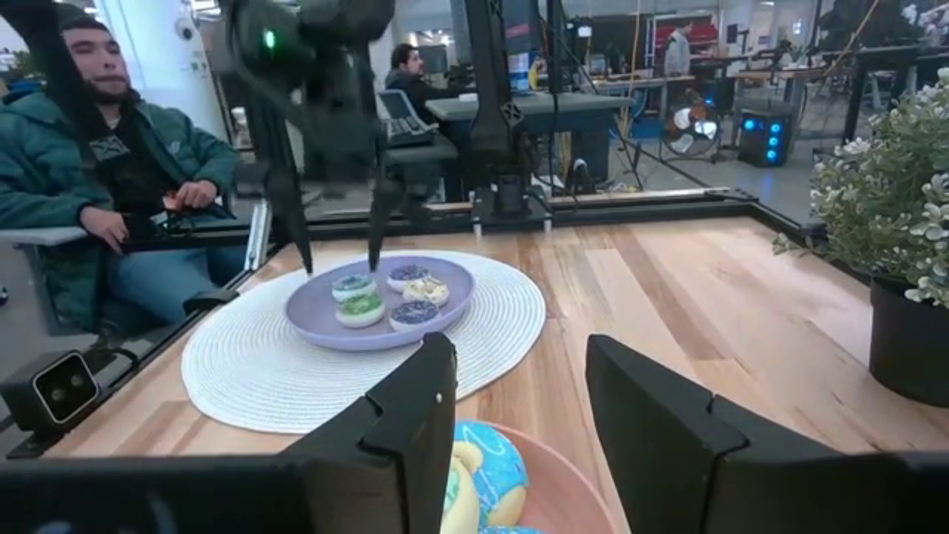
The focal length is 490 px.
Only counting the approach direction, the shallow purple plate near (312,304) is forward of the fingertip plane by 368 millimeters.
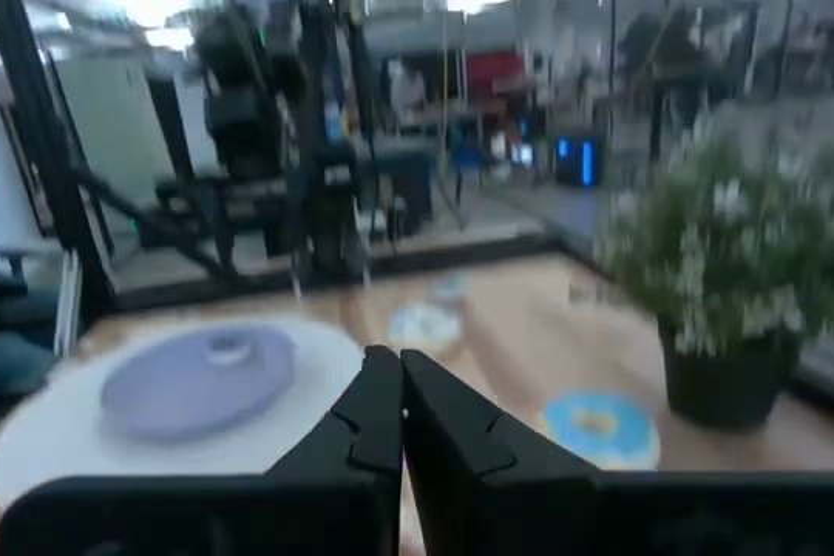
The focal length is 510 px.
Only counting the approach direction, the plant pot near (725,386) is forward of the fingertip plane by 209 millimeters.
